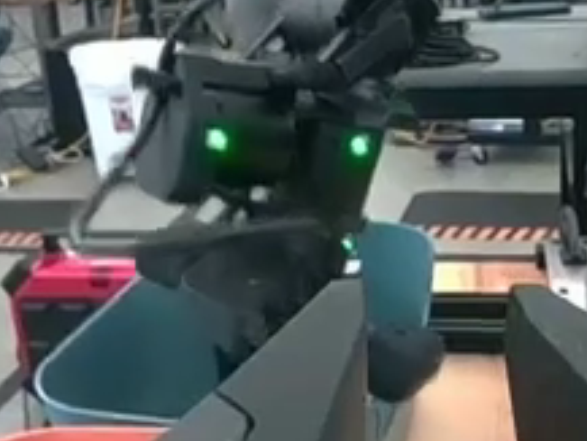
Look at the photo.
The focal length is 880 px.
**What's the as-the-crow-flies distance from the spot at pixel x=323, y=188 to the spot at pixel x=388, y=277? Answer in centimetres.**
Approximately 20.2 cm.

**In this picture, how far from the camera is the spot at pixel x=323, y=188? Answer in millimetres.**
The spot at pixel x=323, y=188 sits about 469 mm away.

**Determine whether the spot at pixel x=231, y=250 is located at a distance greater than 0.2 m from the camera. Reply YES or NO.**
YES

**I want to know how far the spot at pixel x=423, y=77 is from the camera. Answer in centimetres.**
I'd say 104.6 cm.

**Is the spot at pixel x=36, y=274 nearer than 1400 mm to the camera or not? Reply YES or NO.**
NO

